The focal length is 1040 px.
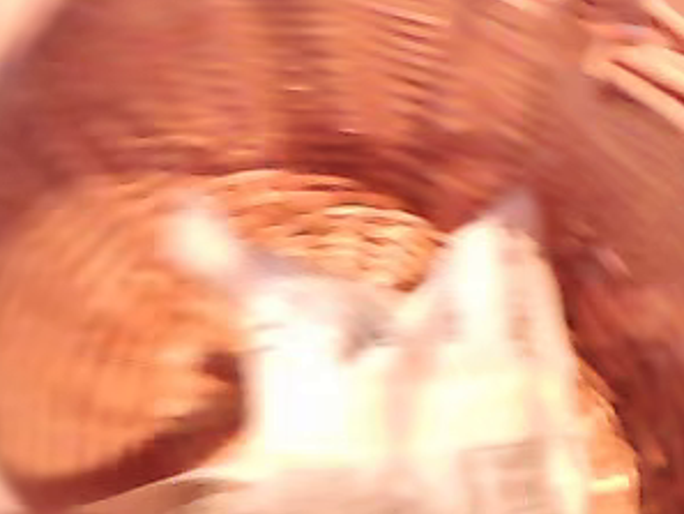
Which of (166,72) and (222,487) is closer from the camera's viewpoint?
(222,487)

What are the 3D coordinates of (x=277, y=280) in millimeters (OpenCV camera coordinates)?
(-15, 5, 239)

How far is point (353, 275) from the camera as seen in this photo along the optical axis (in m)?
0.313

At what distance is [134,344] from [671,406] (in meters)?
0.155

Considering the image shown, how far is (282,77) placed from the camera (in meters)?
0.293

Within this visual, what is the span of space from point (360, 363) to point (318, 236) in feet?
0.328

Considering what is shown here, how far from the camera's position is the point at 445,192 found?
308 millimetres

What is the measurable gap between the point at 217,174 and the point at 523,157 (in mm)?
100

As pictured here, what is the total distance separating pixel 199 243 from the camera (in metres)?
0.257

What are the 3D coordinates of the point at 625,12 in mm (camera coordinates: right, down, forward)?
(54, -47, 201)

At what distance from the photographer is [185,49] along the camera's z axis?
0.276 meters

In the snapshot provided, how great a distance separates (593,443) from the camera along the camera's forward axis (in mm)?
278

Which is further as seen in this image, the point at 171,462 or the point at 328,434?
the point at 171,462

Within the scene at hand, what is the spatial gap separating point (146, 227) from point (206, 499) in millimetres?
105

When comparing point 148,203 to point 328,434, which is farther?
point 148,203

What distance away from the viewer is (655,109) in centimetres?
20.2

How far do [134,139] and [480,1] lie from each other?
110 millimetres

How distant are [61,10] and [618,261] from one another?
142 millimetres

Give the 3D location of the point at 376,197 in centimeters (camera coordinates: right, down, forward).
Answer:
(1.1, -1.8, 32.2)

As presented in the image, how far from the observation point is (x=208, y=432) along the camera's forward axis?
0.300 metres

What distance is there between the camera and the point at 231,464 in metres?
0.222
